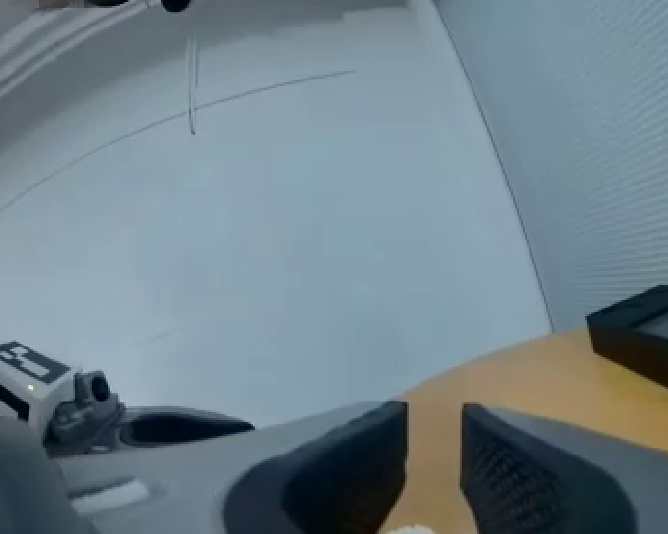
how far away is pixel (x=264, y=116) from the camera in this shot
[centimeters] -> 151.7 centimeters.
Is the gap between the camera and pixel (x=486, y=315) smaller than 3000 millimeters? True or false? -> True.
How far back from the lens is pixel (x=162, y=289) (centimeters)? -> 149.0 centimeters.
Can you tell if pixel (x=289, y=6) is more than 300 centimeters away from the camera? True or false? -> False.
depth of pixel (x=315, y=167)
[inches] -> 57.3 inches.
